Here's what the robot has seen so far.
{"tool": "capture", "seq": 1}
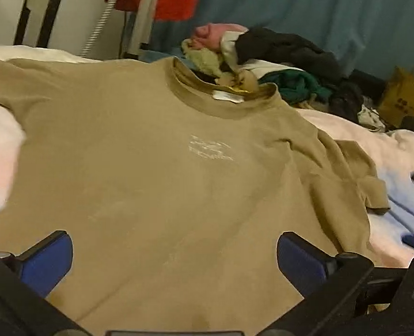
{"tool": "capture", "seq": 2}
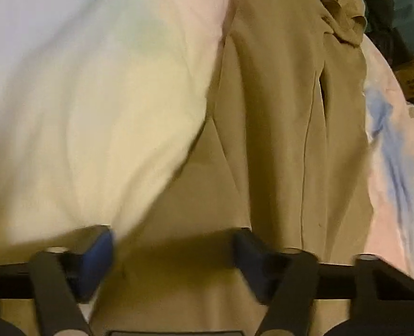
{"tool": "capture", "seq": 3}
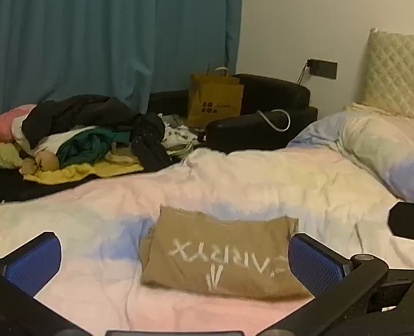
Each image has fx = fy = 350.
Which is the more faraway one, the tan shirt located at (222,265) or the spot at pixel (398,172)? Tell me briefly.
the spot at pixel (398,172)
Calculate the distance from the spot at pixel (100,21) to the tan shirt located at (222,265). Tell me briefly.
Around 139.7 cm, point to point.
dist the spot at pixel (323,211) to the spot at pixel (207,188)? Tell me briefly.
Around 29.0 cm, point to point.
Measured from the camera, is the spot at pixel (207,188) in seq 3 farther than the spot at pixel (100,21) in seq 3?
Nope
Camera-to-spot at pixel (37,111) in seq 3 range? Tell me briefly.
131.7 cm, roughly.
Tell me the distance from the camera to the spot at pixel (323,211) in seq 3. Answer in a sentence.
The camera is 81.7 cm from the spot at pixel (323,211) in seq 3.
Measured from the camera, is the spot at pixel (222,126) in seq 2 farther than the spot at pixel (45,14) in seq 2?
Yep
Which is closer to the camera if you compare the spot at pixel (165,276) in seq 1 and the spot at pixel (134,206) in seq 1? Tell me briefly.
Closer: the spot at pixel (165,276) in seq 1
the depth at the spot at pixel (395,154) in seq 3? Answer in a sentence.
It's 106.9 cm away.
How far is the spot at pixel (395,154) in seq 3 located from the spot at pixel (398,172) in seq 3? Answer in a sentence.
It's about 8.3 cm.
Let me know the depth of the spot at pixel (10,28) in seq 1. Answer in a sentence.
It's about 148.1 cm away.
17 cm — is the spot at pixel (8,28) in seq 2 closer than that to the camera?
Yep
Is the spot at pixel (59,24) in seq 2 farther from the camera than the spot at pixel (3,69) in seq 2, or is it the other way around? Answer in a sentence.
The spot at pixel (59,24) in seq 2 is the more distant one.
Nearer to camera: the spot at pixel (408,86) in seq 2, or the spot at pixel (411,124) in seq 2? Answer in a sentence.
That would be the spot at pixel (411,124) in seq 2.
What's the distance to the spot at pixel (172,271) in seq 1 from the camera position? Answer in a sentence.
Its depth is about 28.3 cm.
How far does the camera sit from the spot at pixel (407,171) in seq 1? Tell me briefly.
Estimated at 64.1 cm.
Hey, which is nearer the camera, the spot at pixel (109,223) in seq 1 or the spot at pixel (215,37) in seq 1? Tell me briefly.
the spot at pixel (109,223) in seq 1
